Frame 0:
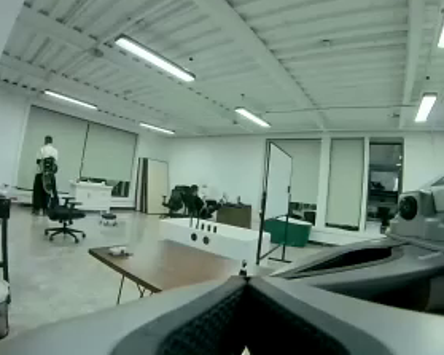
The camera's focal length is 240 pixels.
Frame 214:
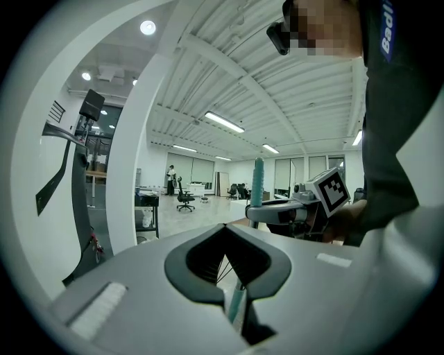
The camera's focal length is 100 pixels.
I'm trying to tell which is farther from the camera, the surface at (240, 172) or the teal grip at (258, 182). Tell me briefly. the surface at (240, 172)
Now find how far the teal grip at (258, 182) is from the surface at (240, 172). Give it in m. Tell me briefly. approx 5.21 m
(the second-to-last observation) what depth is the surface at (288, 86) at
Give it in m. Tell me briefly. That's 3.30 m.
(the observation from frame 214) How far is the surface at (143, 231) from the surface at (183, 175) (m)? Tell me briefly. About 4.28 m apart.
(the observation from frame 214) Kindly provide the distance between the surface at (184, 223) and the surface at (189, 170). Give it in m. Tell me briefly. Close to 3.35 m.
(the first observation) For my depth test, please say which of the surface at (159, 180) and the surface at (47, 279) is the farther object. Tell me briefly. The surface at (159, 180) is further away.
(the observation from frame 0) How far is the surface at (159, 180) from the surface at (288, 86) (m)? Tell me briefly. It comes to 3.87 m.
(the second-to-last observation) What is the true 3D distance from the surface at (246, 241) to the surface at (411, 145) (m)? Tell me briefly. It's about 4.05 m.
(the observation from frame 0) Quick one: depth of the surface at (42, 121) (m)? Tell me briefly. The depth is 4.72 m.
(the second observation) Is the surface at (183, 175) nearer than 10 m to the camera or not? yes
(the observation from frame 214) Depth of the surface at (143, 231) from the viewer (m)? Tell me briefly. Estimated at 1.17 m.
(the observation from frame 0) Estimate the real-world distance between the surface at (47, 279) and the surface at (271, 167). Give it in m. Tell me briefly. Just about 2.64 m.
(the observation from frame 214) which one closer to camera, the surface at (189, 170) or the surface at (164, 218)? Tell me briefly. That's the surface at (164, 218).
